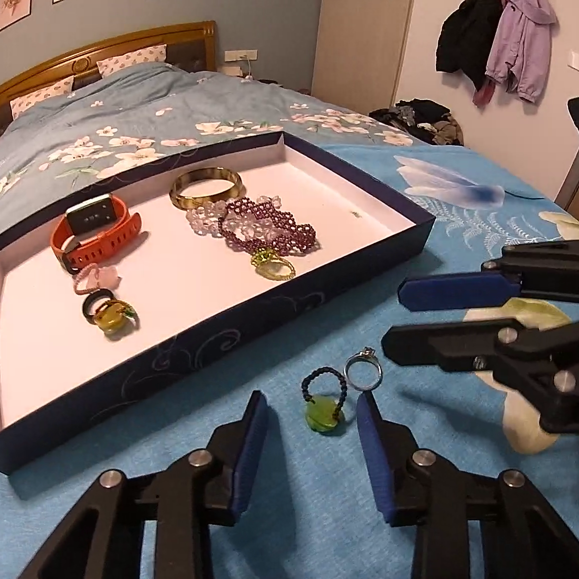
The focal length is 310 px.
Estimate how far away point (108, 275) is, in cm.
15.6
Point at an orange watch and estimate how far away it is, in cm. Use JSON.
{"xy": [103, 211], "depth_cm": 18.5}
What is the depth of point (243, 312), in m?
0.126
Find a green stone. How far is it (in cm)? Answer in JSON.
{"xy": [320, 418], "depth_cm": 12.1}
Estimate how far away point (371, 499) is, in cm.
10.6
